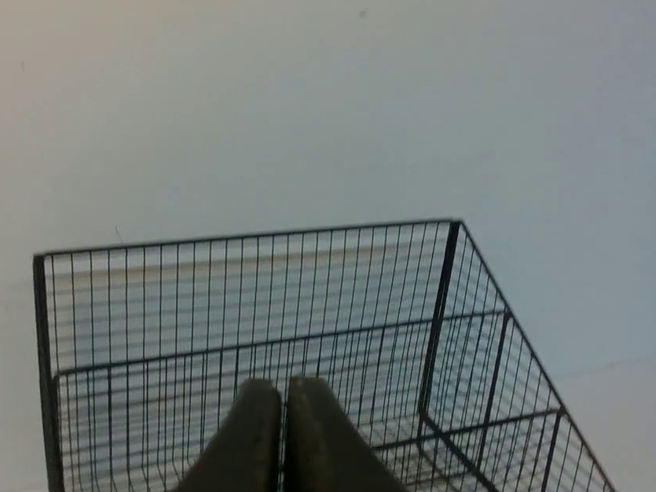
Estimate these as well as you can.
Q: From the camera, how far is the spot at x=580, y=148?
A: 72.3 cm
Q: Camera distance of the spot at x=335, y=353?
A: 69.5 cm
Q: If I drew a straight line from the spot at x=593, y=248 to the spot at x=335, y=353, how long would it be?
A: 31.4 cm
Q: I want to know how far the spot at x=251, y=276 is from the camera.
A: 62.1 cm
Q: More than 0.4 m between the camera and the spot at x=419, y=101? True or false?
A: true
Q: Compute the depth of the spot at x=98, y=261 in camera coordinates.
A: 55.0 cm
